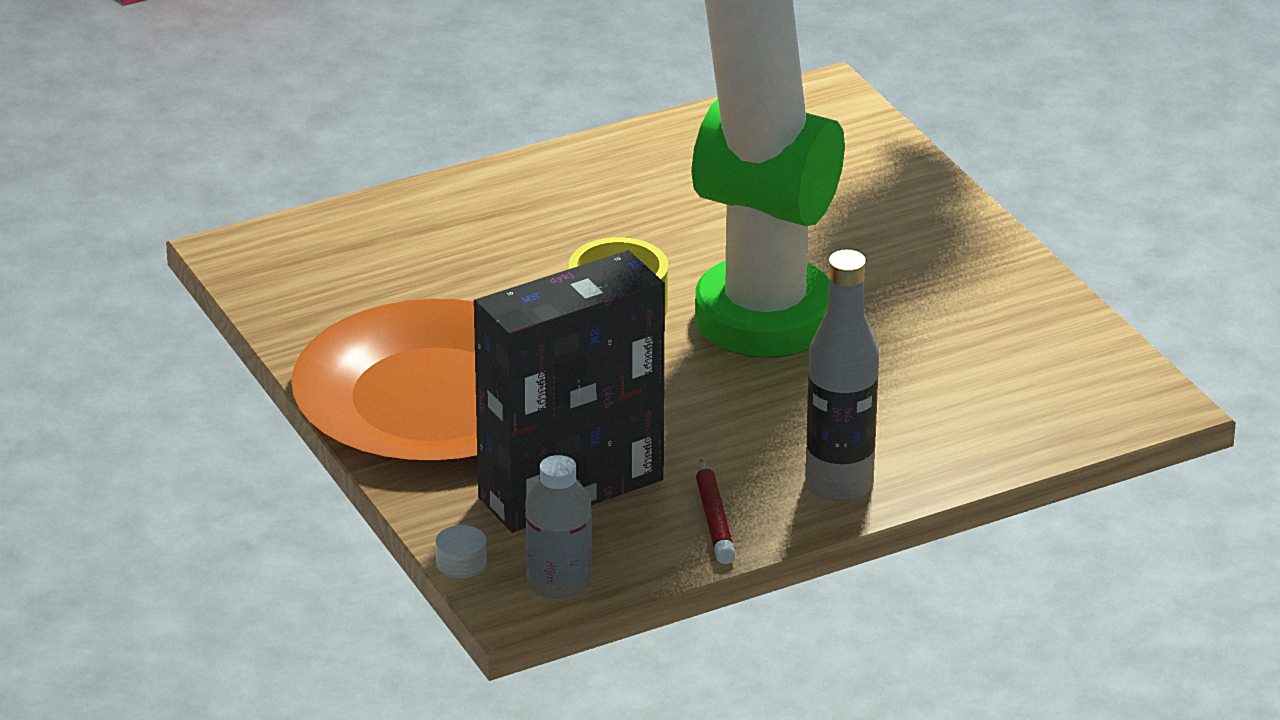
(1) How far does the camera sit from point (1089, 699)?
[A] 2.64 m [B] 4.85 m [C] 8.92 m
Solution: [B]
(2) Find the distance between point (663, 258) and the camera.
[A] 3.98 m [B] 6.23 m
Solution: [A]
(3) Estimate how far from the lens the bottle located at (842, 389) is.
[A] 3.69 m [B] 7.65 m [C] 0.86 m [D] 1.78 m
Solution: [A]
